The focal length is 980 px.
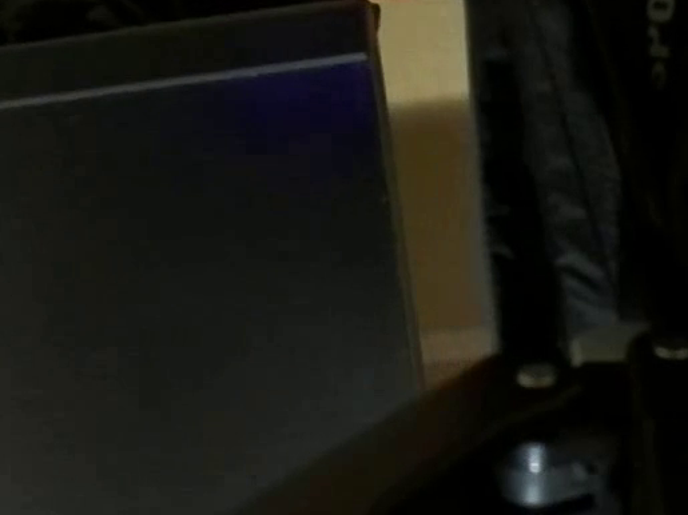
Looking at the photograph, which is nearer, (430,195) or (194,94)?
(194,94)

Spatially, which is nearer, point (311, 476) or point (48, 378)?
point (311, 476)

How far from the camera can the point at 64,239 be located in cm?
30.6

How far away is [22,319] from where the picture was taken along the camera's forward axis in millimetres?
316

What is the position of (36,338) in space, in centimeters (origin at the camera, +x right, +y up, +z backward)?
(-9.1, -2.4, -31.6)

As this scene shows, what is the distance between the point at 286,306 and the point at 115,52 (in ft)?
0.286

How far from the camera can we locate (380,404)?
11.81 inches

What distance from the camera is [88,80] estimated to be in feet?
0.959

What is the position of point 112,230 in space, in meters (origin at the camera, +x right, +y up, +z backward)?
(-0.066, 0.008, -0.302)

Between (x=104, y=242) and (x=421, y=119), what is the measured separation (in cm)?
34.5

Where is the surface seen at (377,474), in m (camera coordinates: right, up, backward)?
(0.004, -0.022, -0.102)

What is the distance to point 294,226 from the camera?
0.291 meters

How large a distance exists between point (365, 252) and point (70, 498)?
0.410ft

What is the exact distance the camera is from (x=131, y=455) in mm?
321

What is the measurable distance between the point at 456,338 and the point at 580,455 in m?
0.532

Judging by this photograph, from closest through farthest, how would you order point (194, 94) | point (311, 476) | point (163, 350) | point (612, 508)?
point (311, 476) → point (612, 508) → point (194, 94) → point (163, 350)

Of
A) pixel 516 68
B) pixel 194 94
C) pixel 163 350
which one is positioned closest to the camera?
pixel 516 68

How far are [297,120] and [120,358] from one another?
92mm

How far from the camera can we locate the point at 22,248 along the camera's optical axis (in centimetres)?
30.9

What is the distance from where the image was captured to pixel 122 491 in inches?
12.78

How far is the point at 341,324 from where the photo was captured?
0.296 m

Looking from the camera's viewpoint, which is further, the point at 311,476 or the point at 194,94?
the point at 194,94

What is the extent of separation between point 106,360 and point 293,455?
0.207 ft
